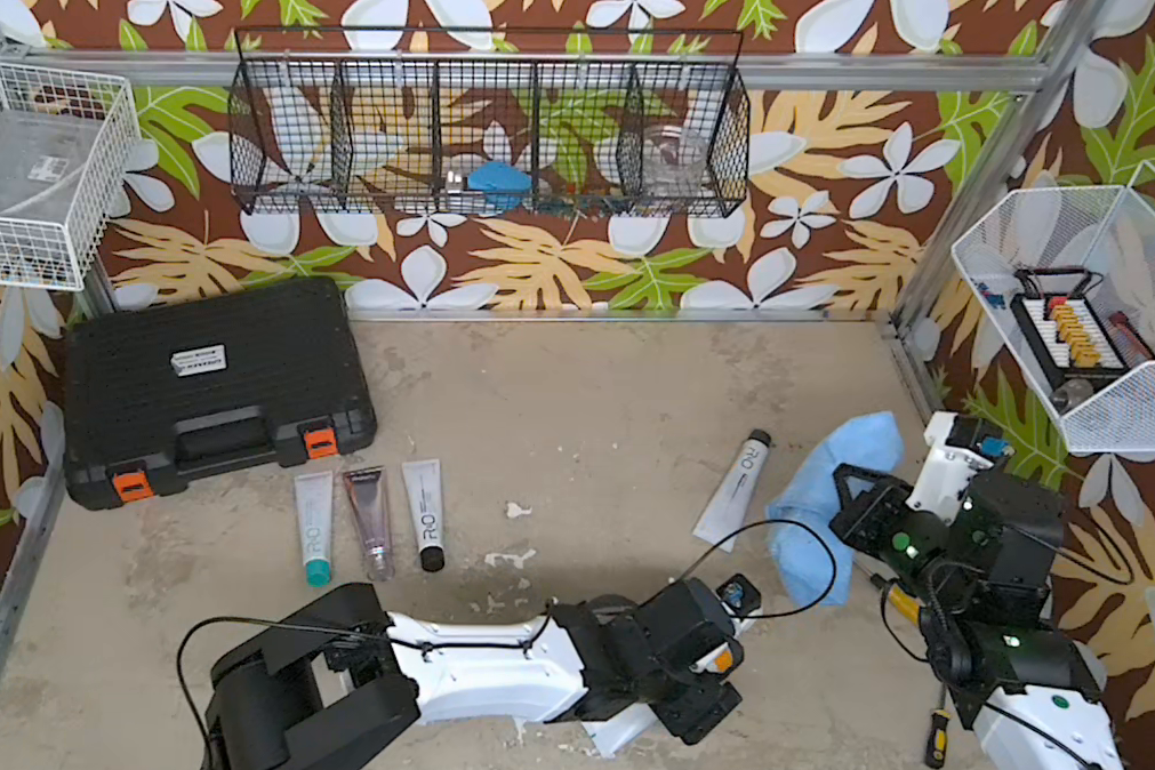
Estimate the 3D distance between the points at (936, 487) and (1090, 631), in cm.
39.4
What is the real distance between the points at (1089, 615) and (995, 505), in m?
0.47
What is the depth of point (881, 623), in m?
0.71
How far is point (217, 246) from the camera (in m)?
1.19
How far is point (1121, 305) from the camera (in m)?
0.86
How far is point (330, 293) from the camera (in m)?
1.16
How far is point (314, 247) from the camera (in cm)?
118.5
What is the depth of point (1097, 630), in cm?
89.7
